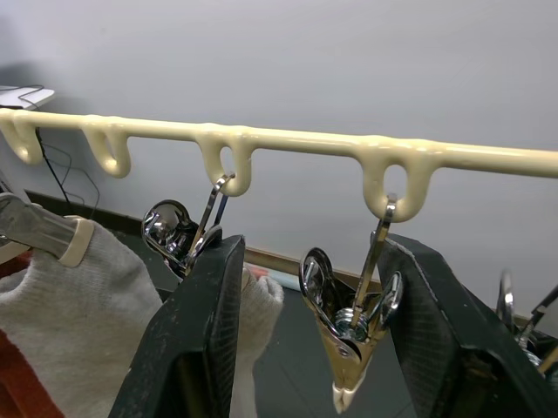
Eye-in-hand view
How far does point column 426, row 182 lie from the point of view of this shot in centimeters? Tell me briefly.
Maybe 9.1 cm.
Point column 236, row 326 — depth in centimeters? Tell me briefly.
Somewhere near 8.5 cm.
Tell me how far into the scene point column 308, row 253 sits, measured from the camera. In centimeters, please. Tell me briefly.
I'd estimate 10.2 cm.
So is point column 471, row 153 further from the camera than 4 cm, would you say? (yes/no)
yes
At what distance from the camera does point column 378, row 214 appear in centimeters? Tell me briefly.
I'd estimate 9.2 cm.
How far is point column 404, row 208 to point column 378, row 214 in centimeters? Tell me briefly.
Roughly 0.7 cm in a straight line.
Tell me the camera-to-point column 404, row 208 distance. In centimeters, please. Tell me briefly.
The depth is 9.0 cm.
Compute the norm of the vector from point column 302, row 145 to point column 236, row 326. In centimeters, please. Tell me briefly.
Roughly 5.2 cm in a straight line.
